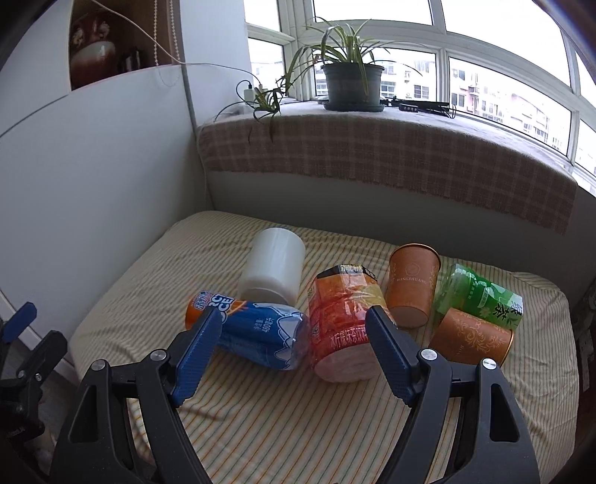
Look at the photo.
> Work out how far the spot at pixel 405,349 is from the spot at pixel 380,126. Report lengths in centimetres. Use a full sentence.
A straight line from the spot at pixel 405,349 to the spot at pixel 380,126 would be 38.3 centimetres long.
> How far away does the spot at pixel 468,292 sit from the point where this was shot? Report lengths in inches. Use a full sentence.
The range from the camera to the spot at pixel 468,292 is 7.7 inches.
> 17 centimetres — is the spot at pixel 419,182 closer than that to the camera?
no
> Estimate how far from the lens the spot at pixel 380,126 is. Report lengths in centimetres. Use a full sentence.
The camera is separated from the spot at pixel 380,126 by 34.2 centimetres.
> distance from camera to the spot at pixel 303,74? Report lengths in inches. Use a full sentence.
The depth of the spot at pixel 303,74 is 35.4 inches.
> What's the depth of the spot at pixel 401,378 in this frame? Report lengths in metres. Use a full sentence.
The camera sees the spot at pixel 401,378 at a depth of 0.066 metres.
